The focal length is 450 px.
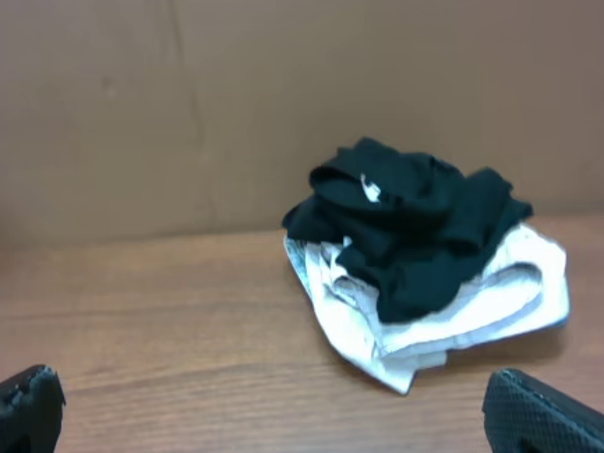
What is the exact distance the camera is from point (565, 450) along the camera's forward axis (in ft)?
0.239

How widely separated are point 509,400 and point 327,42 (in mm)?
528

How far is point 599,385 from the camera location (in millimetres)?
448

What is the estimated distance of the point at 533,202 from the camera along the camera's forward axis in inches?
28.11

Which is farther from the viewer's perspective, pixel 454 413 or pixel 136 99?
pixel 136 99

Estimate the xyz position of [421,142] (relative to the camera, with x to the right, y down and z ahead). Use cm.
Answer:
(16.6, -11.6, 64.1)

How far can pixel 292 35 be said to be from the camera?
54.2 cm

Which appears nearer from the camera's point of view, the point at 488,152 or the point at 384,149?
the point at 384,149

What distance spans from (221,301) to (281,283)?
0.269ft

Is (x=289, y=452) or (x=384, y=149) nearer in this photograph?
(x=289, y=452)

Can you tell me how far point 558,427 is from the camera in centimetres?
7.4

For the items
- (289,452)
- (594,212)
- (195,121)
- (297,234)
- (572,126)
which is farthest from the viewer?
(594,212)

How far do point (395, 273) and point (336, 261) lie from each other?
6.5 cm

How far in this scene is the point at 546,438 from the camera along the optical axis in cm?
7.8

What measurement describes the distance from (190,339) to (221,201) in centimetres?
23.0

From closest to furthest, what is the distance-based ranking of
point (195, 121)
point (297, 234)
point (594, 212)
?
1. point (297, 234)
2. point (195, 121)
3. point (594, 212)

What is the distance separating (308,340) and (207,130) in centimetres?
30.7

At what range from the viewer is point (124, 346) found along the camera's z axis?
0.513m

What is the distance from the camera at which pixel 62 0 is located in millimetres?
494

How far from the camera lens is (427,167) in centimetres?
52.3

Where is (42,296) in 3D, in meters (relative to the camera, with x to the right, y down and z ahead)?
(-0.354, 0.095, 0.594)

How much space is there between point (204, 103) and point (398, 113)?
257mm

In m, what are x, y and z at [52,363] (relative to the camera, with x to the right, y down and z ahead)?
(-0.285, 0.156, 0.497)
